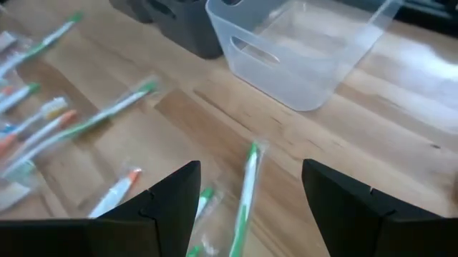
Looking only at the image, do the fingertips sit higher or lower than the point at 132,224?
Higher.
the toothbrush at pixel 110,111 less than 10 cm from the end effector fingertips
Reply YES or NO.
NO.
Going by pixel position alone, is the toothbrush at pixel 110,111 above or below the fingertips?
Above.
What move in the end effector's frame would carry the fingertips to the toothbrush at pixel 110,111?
Left 15.4 cm; down 2.1 cm; forward 16.7 cm.
